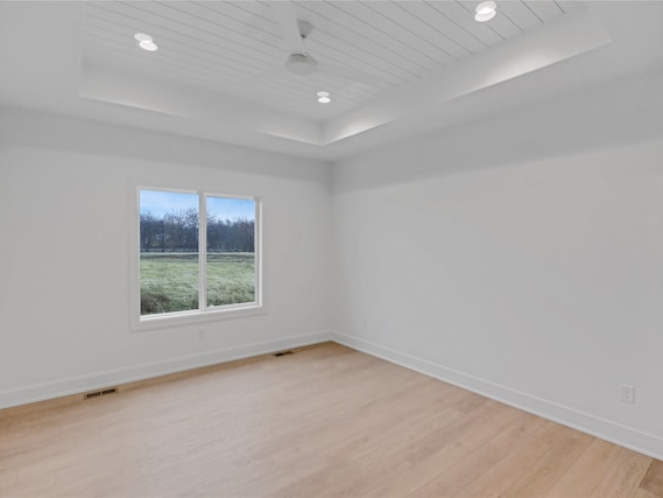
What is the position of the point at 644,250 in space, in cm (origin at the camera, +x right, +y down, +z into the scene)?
(212, 1, 245)

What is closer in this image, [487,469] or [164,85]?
[487,469]

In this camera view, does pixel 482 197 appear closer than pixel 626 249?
No

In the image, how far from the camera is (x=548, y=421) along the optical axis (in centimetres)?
284

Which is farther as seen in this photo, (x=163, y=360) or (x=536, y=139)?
(x=163, y=360)

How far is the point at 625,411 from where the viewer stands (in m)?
2.53

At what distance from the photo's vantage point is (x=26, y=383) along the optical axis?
3.12m

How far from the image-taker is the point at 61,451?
2395mm

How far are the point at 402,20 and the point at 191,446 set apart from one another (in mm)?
3166

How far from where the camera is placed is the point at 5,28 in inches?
76.5

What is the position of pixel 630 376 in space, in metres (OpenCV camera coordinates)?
(2.09, 0.88, 2.52)

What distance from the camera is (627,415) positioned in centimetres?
252

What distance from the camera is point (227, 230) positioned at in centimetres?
444

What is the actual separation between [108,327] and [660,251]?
179 inches

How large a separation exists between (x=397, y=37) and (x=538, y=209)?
5.77 feet

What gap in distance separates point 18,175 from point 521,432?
4.56m

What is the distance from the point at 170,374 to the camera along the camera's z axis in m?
3.80

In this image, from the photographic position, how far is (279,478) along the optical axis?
7.04 ft

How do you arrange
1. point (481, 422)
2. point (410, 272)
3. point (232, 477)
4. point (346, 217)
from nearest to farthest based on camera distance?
point (232, 477) < point (481, 422) < point (410, 272) < point (346, 217)

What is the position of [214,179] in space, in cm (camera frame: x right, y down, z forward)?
(-133, -80, 412)

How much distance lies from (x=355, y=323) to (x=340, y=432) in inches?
85.8

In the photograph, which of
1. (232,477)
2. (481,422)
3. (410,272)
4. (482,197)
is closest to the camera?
(232,477)

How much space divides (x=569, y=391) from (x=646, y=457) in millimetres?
549
